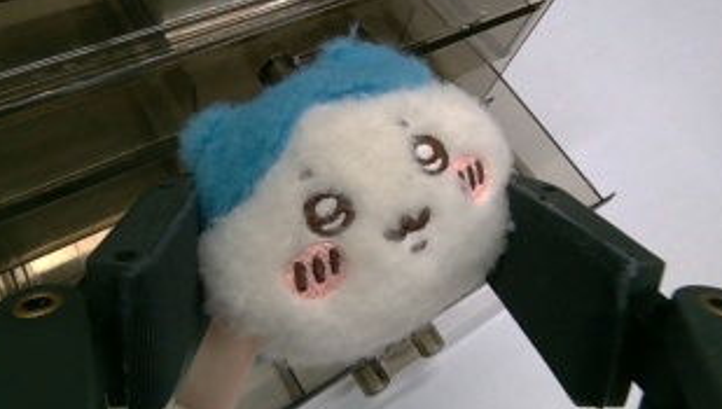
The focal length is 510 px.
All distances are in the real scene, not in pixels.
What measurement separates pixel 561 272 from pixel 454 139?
2.8 centimetres

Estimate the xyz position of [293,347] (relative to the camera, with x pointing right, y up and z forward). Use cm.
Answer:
(-1.2, -2.4, 8.5)

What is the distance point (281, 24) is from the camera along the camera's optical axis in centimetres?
12.2

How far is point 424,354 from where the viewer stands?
7.12 inches

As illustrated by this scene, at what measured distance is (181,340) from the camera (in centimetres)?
7.9

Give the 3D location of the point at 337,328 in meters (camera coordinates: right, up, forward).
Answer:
(-0.004, -0.021, 0.086)

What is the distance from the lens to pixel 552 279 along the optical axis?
88mm

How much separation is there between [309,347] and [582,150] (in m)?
0.222

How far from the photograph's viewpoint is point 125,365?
6.8cm

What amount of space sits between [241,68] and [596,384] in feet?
0.335

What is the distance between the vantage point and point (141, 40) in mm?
109

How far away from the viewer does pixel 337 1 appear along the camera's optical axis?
12.8 centimetres

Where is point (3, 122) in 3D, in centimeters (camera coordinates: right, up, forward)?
(-7.2, 1.7, 9.5)

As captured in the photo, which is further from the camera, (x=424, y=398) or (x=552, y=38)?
(x=552, y=38)

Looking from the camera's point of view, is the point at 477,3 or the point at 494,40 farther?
the point at 494,40

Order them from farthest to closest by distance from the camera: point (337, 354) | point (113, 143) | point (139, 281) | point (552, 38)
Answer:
point (552, 38)
point (113, 143)
point (337, 354)
point (139, 281)

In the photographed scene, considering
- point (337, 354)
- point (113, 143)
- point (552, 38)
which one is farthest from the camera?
point (552, 38)

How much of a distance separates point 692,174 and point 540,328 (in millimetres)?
236

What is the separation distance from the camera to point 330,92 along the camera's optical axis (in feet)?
0.286

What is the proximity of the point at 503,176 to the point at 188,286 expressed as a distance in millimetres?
60

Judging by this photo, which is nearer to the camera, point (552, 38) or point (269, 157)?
point (269, 157)

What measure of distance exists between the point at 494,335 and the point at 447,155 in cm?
13.8

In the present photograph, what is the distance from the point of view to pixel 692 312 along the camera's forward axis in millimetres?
70
